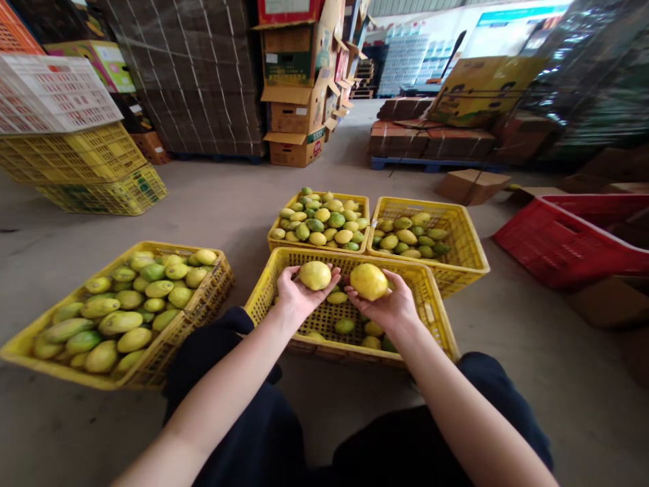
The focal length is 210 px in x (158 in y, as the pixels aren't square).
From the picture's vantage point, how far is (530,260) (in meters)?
1.25

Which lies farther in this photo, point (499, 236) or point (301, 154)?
point (301, 154)

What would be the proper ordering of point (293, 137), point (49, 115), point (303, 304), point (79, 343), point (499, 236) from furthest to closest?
1. point (293, 137)
2. point (499, 236)
3. point (49, 115)
4. point (79, 343)
5. point (303, 304)

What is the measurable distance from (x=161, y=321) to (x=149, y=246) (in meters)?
0.41

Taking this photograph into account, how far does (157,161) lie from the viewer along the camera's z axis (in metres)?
1.85

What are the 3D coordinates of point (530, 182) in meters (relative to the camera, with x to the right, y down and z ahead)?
(1.642, -0.675, 2.090)

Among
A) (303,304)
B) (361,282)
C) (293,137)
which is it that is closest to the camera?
(303,304)

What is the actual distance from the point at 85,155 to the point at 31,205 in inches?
42.17

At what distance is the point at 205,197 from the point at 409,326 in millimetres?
1598

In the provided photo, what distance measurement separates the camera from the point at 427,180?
193.2cm

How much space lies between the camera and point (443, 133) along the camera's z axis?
5.917 ft

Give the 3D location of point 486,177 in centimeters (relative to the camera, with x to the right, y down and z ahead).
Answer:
(102.3, -57.1, 160.3)

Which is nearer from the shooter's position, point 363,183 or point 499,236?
point 499,236

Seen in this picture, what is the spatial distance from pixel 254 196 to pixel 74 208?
124.3 cm

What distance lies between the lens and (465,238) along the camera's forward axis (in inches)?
37.28

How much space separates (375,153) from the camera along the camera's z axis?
6.078 ft

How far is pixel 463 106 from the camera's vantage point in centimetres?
187.1

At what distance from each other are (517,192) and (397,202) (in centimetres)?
127.8

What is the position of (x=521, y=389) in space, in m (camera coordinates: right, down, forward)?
(0.591, 0.598, 0.810)

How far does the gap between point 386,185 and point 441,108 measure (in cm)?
111.5

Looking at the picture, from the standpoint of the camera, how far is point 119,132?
3.259ft

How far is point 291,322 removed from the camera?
311 millimetres

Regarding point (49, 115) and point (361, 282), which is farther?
point (49, 115)
